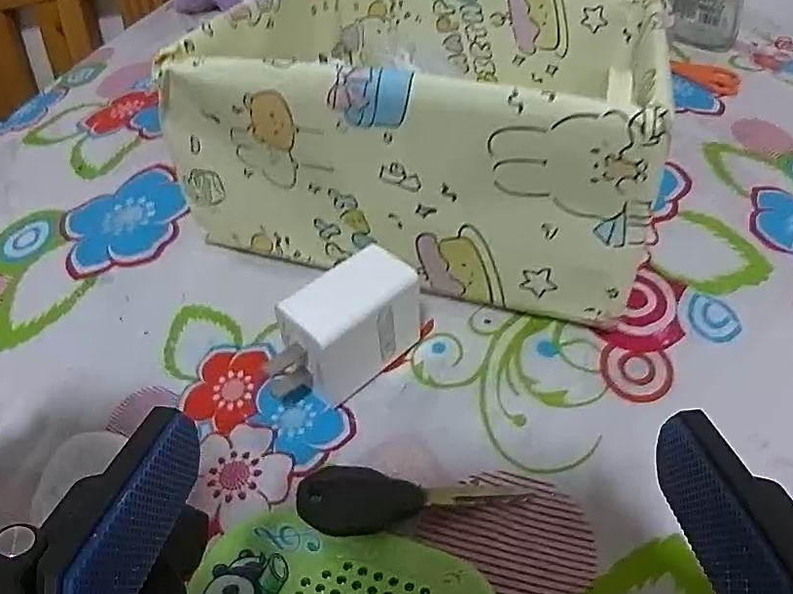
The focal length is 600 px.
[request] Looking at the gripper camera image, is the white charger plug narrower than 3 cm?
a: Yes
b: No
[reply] b
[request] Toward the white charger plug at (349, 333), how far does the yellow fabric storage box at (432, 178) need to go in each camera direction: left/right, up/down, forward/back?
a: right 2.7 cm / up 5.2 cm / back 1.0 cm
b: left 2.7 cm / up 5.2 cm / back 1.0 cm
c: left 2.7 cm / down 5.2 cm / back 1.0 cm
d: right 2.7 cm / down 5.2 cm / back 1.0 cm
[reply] c
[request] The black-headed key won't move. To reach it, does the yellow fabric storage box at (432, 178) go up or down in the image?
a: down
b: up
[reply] a
